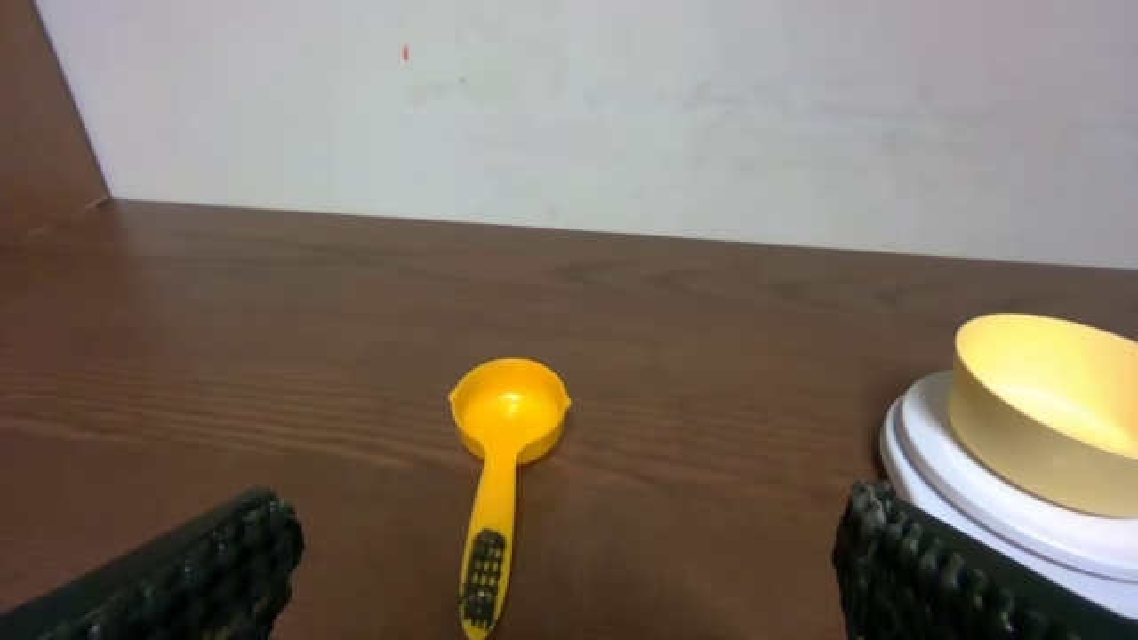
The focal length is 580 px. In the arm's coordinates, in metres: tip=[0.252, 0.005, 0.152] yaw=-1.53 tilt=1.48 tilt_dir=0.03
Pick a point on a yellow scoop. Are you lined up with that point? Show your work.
Yellow scoop: pixel (507, 397)
Spot straight below the gripper: below the picture
Offset right in the picture ≈ -0.032 m
Offset up in the picture ≈ 0.211 m
Picture right, in the arm's axes = (cos(yaw), sin(yaw)) = (cos(-1.53), sin(-1.53)) = (0.041, -0.999)
Picture up, in the arm's axes = (-sin(yaw), cos(yaw)) = (0.999, 0.041)
Move = offset right · picture right + offset up · picture up = -0.032 · (0.041, -0.999) + 0.211 · (0.999, 0.041) = (0.209, 0.041) m
New position = tip + move = (0.252, 0.005) + (0.209, 0.041) = (0.461, 0.046) m
Length of the move = √(0.209² + 0.041²) = 0.213 m
Lined up (within 0.02 m)? 0.213 ≥ 0.02, so no
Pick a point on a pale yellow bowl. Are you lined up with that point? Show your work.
Pale yellow bowl: pixel (1044, 372)
Spot straight below the gripper: below the picture
Offset right in the picture ≈ 0.272 m
Offset up in the picture ≈ 0.197 m
Picture right, in the arm's axes = (cos(yaw), sin(yaw)) = (cos(-1.53), sin(-1.53)) = (0.041, -0.999)
Picture up, in the arm's axes = (-sin(yaw), cos(yaw)) = (0.999, 0.041)
Move = offset right · picture right + offset up · picture up = 0.272 · (0.041, -0.999) + 0.197 · (0.999, 0.041) = (0.208, -0.264) m
New position = tip + move = (0.252, 0.005) + (0.208, -0.264) = (0.460, -0.259) m
Length of the move = √(0.208² + (-0.264)²) = 0.336 m
Lined up (within 0.02 m)? 0.336 ≥ 0.02, so no
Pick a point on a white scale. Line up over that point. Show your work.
White scale: pixel (1073, 544)
Spot straight below the gripper: below the picture
Offset right in the picture ≈ 0.226 m
Offset up in the picture ≈ 0.100 m
Picture right, in the arm's axes = (cos(yaw), sin(yaw)) = (cos(-1.53), sin(-1.53)) = (0.041, -0.999)
Picture up, in the arm's axes = (-sin(yaw), cos(yaw)) = (0.999, 0.041)
Move = offset right · picture right + offset up · picture up = 0.226 · (0.041, -0.999) + 0.100 · (0.999, 0.041) = (0.109, -0.222) m
New position = tip + move = (0.252, 0.005) + (0.109, -0.222) = (0.361, -0.217) m
Length of the move = √(0.109² + (-0.222)²) = 0.247 m
Already lined up (within 0.02 m)? 0.247 ≥ 0.02, so no
